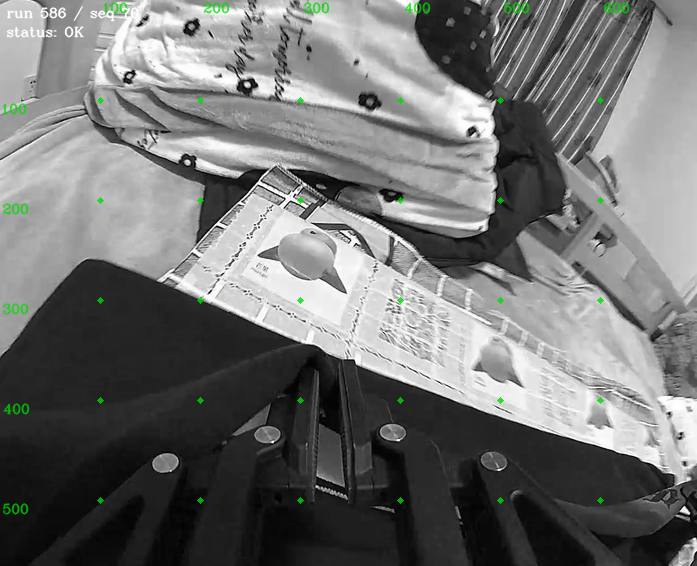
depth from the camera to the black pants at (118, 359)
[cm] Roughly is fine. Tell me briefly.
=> About 16 centimetres from the camera.
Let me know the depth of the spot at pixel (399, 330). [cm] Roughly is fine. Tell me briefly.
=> The spot at pixel (399, 330) sits about 31 centimetres away.
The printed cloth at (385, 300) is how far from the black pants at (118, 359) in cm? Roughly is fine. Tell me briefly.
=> The distance is about 24 centimetres.
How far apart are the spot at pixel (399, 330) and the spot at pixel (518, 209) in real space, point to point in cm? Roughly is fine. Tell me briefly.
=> The distance is about 32 centimetres.
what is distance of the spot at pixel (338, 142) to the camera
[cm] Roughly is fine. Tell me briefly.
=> Somewhere near 35 centimetres.
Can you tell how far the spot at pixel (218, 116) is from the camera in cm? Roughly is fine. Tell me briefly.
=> It's 34 centimetres away.
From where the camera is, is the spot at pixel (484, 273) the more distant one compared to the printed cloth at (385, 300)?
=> yes
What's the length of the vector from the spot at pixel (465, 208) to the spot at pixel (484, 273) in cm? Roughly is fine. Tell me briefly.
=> Approximately 17 centimetres.
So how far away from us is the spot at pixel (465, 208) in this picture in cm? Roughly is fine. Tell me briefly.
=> Roughly 40 centimetres.
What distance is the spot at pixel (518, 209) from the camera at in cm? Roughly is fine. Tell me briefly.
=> I'd estimate 47 centimetres.
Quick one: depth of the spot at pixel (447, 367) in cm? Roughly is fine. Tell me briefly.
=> It's about 30 centimetres away.
